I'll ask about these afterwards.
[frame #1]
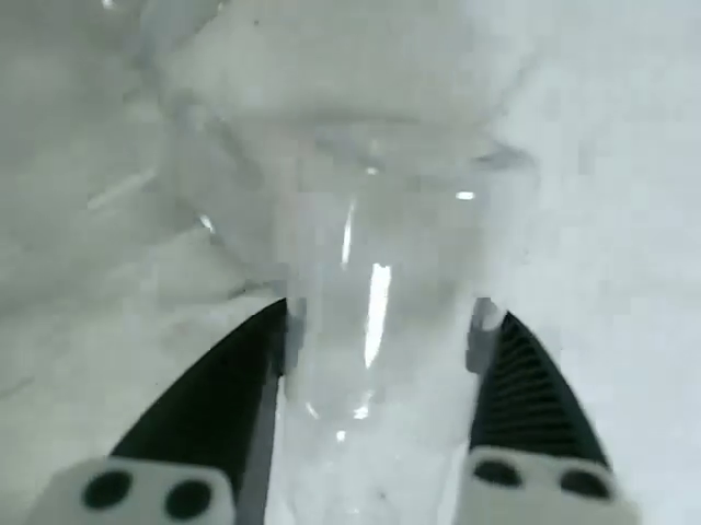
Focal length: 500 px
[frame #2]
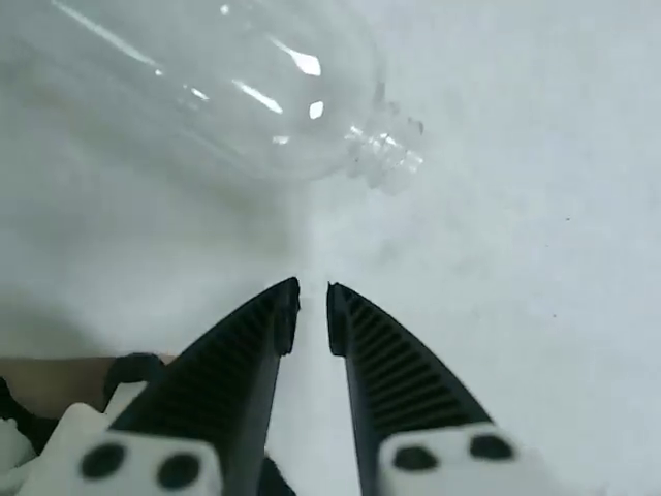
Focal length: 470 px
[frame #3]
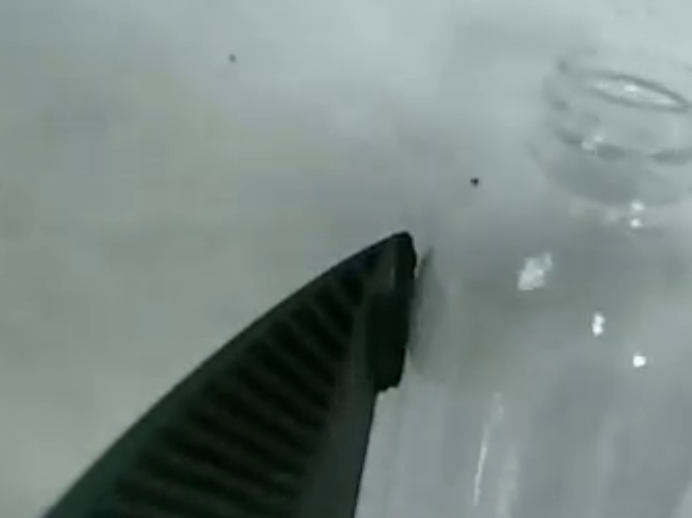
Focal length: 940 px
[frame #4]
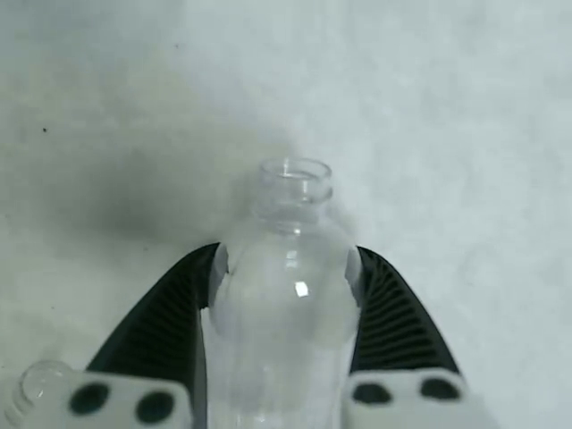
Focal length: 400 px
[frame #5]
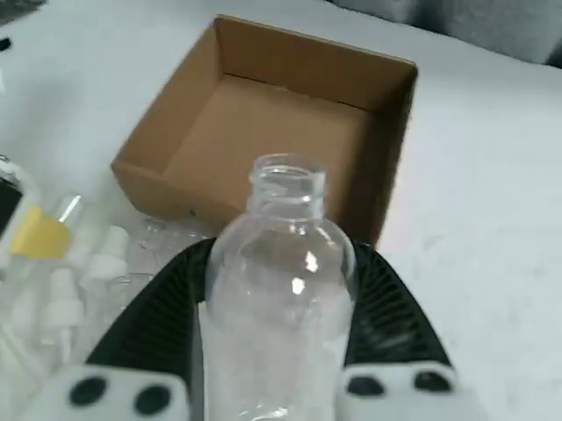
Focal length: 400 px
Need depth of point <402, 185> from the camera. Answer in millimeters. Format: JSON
{"estimate_mm": 301}
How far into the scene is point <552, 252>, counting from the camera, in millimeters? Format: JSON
{"estimate_mm": 272}
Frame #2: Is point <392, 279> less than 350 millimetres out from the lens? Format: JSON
{"estimate": true}
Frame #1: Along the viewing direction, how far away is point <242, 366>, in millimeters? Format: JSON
{"estimate_mm": 106}
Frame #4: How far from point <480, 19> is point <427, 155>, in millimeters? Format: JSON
{"estimate_mm": 36}
